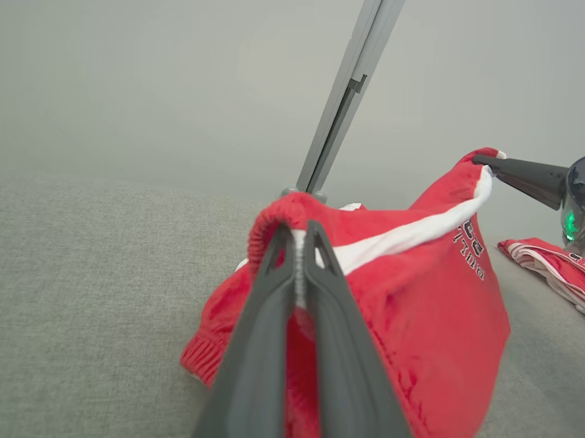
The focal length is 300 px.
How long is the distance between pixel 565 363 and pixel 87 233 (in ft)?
1.37

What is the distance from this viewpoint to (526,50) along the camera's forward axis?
0.57m

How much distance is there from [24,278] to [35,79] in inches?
17.06

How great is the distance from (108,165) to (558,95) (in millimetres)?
985

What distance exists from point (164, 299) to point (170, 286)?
1.2 cm

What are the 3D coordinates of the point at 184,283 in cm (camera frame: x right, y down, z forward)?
(-7.3, 4.4, 20.7)

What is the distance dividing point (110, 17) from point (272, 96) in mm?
262

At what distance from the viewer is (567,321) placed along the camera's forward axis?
0.31m

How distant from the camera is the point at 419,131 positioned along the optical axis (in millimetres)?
640

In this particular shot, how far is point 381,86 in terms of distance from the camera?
56.4 centimetres

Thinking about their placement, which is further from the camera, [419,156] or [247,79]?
[419,156]

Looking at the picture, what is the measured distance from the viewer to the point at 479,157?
277 mm

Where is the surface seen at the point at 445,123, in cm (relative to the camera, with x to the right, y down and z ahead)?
(34.1, -21.3, 63.9)

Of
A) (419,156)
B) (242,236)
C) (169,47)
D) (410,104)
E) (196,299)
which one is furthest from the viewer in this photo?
(419,156)

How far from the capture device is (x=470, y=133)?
2.191 feet

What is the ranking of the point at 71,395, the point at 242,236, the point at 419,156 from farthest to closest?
the point at 419,156 > the point at 242,236 > the point at 71,395

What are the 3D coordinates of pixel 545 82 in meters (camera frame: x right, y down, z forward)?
(0.570, -0.309, 0.619)

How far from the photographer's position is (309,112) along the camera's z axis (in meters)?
0.56

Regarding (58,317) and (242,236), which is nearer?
(58,317)

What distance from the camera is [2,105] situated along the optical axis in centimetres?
45.7

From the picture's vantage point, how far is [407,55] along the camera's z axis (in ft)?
1.75

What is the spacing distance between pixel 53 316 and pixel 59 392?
45 mm

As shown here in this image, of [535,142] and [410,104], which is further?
[535,142]
